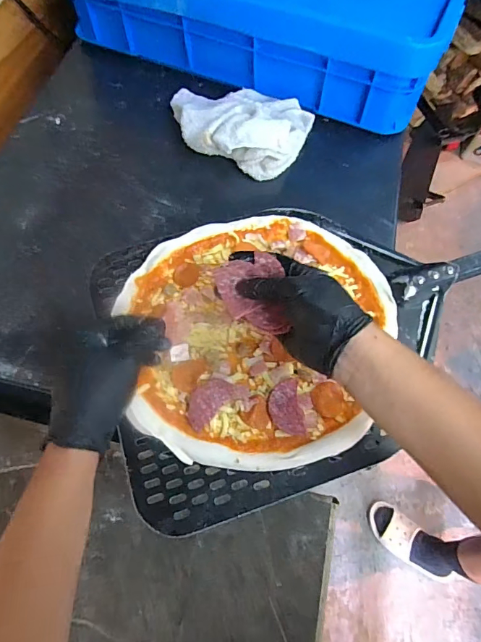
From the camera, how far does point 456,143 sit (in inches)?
74.14

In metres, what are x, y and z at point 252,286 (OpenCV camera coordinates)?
(0.012, -0.034, 0.406)

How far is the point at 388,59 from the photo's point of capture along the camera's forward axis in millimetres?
545

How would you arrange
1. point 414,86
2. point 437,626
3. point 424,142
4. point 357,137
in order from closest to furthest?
1. point 414,86
2. point 357,137
3. point 437,626
4. point 424,142

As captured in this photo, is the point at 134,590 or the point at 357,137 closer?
the point at 134,590

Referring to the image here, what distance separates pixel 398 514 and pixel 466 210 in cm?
138.2

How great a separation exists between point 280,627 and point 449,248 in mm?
1814

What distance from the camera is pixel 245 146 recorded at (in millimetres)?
573

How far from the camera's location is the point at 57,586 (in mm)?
303

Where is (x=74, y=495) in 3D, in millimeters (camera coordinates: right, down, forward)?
(-127, 134, 312)

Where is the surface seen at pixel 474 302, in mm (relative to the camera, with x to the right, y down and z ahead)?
(991, -79, 1741)

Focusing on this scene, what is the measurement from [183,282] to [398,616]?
4.430ft

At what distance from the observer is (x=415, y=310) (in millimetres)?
503

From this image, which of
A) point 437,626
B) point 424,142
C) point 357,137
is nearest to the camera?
point 357,137

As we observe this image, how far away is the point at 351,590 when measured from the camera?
128.3 cm

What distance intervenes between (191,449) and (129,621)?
241 mm

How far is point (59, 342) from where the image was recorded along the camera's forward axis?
0.486 m

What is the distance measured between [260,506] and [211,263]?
0.293 m

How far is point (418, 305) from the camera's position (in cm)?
50.5

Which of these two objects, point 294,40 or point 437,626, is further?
point 437,626

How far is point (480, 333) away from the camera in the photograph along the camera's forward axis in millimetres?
1699

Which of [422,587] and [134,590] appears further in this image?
[422,587]

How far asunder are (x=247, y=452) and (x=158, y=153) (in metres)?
0.465
